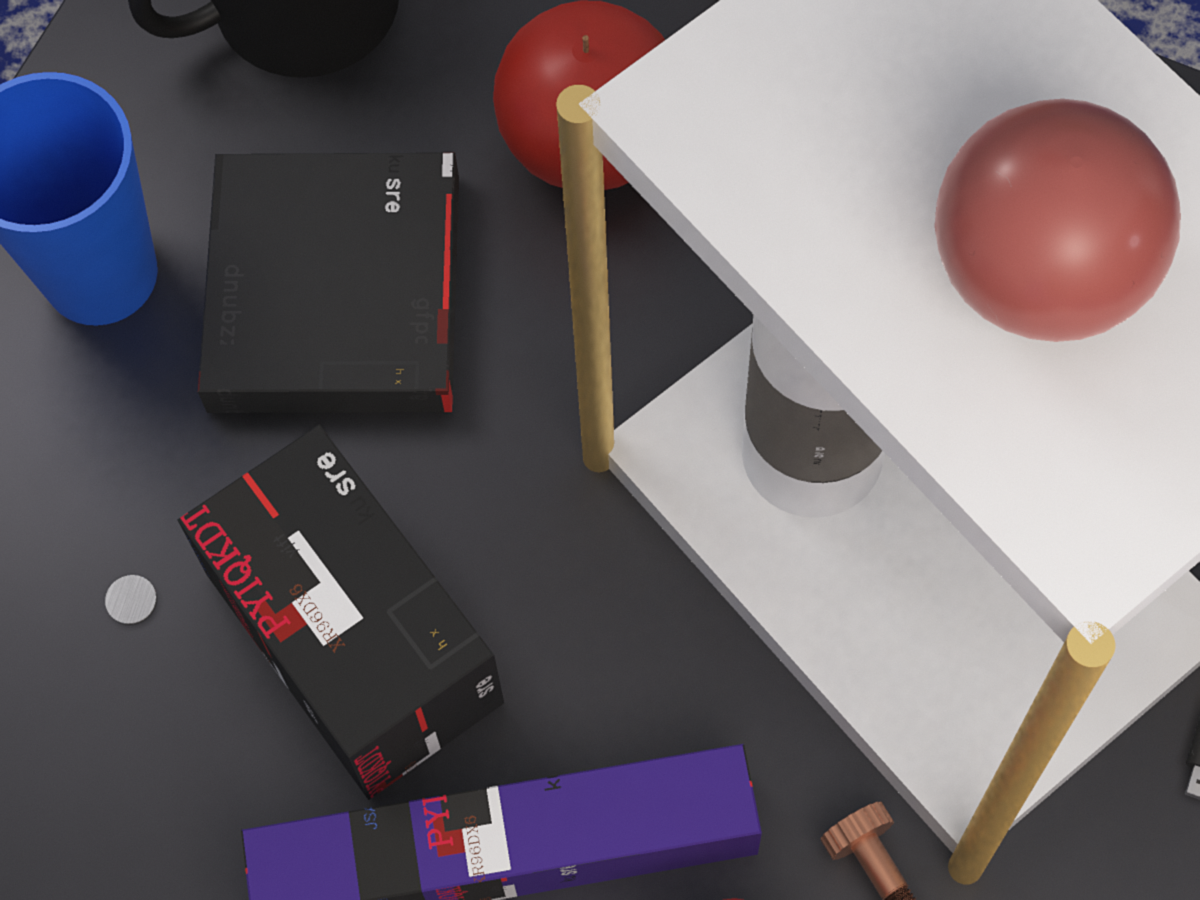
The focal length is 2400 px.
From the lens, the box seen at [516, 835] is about 93.6 centimetres away.
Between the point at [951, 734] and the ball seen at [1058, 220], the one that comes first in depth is the ball seen at [1058, 220].
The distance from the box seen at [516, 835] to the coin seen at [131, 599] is 20.3 centimetres.
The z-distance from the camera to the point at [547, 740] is 99.0 centimetres.
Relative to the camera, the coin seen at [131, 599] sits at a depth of 101.5 centimetres.
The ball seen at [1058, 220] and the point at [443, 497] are 42.3 centimetres apart.
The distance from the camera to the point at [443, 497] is 103.1 centimetres.
